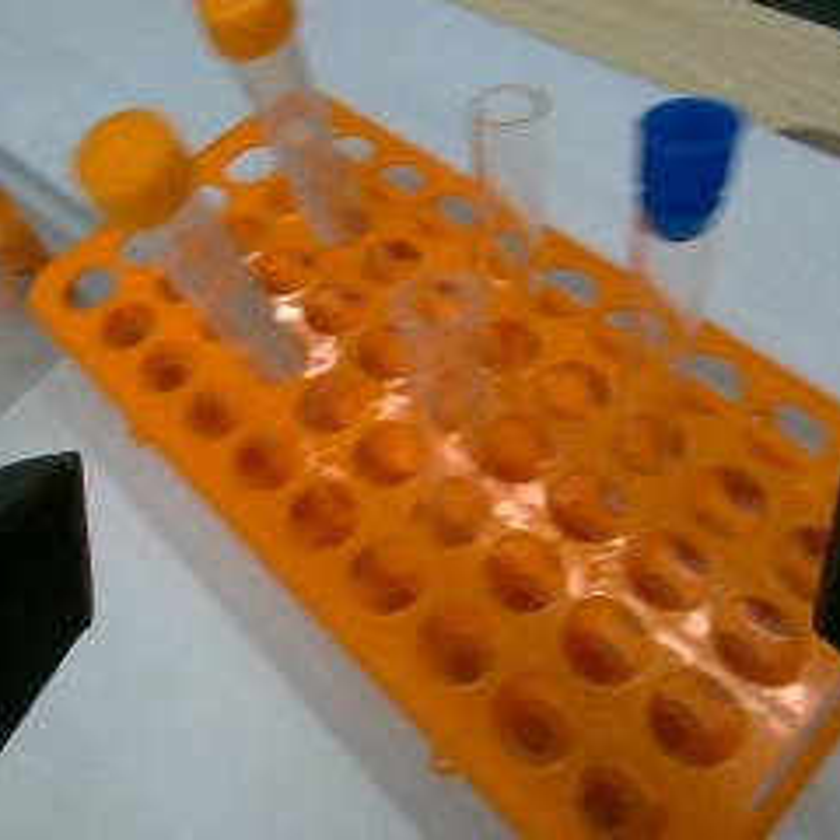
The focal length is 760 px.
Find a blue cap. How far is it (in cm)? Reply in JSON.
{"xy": [691, 127], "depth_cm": 12.0}
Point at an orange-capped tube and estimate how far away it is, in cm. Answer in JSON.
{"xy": [134, 173], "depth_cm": 13.5}
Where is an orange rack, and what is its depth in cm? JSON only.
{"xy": [572, 607], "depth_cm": 16.7}
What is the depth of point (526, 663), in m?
0.162
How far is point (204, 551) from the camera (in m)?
0.239
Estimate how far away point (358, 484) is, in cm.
18.9
